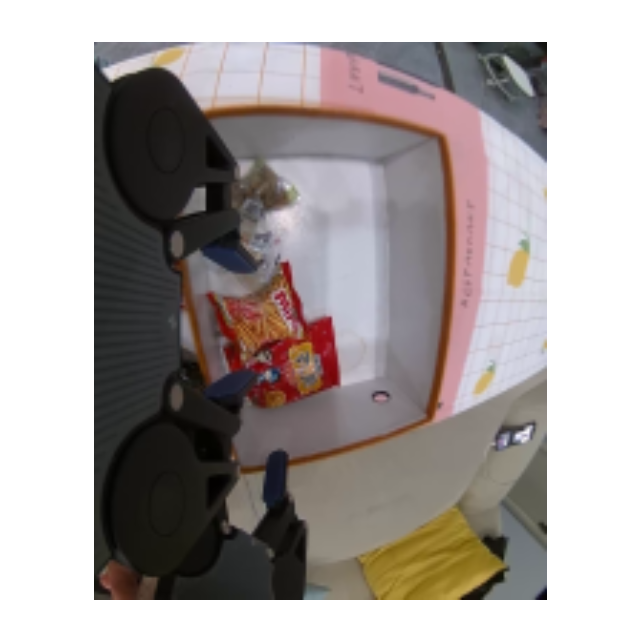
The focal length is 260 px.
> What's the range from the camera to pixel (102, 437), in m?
roughly 0.035 m
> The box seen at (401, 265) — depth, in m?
roughly 0.278 m
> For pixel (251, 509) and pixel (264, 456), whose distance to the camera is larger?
pixel (251, 509)
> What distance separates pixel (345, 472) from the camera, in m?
roughly 0.418 m
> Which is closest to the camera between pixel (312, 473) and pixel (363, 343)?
pixel (363, 343)
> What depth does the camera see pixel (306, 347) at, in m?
roughly 0.282 m
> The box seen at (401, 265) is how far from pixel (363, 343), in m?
roughly 0.110 m
